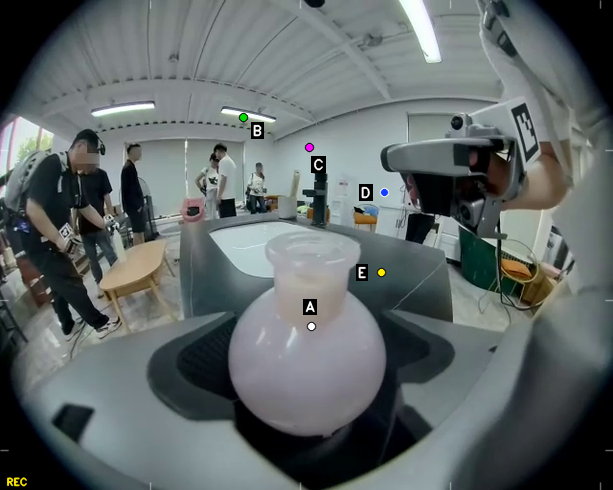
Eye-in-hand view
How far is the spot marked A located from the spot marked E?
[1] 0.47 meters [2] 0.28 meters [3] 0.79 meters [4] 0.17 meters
[4] 0.17 meters
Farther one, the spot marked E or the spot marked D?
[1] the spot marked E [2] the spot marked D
[2] the spot marked D
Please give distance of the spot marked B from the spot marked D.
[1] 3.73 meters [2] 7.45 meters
[1] 3.73 meters
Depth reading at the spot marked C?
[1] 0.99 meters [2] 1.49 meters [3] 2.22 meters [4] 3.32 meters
[4] 3.32 meters
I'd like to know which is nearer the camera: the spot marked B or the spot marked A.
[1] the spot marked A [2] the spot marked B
[1] the spot marked A
